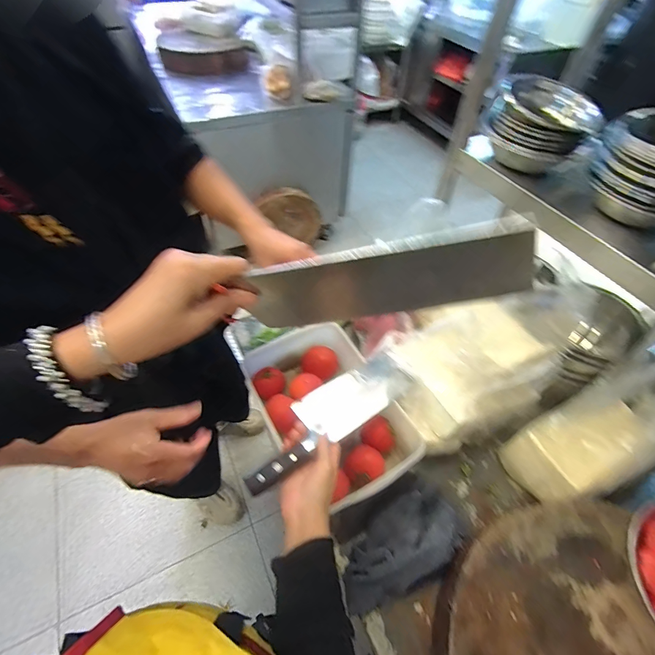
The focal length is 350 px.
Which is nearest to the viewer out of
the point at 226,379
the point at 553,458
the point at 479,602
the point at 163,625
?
the point at 163,625

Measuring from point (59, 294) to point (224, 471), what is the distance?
1017 mm

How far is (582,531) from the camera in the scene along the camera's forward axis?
455mm

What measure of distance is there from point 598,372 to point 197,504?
3.961ft

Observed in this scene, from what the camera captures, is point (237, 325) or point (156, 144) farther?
point (237, 325)

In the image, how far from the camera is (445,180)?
2.366 ft

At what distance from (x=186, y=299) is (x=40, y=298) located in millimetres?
285

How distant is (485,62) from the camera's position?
0.576 m

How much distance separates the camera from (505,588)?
1.385 ft

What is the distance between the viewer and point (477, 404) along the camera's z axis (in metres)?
0.562

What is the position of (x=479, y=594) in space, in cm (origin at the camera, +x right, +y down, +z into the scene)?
(17.9, 31.5, 41.8)

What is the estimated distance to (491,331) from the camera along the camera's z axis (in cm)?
53.6

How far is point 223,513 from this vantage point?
1.183m

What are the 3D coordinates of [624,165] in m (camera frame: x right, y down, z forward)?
(0.427, -0.233, 0.509)

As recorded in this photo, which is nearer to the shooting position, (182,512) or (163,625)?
(163,625)

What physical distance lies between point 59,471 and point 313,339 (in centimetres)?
118.7

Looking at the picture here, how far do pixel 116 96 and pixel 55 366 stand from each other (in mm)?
366

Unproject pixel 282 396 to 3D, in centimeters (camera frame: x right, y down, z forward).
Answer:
(-7.8, 12.0, 61.3)

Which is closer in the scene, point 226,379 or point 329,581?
point 329,581

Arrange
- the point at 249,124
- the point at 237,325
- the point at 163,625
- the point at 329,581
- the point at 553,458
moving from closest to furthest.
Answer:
the point at 163,625 < the point at 329,581 < the point at 553,458 < the point at 237,325 < the point at 249,124

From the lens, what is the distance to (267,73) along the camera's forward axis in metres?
1.403

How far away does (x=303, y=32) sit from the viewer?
1308mm

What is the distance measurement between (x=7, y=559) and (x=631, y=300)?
5.729 ft
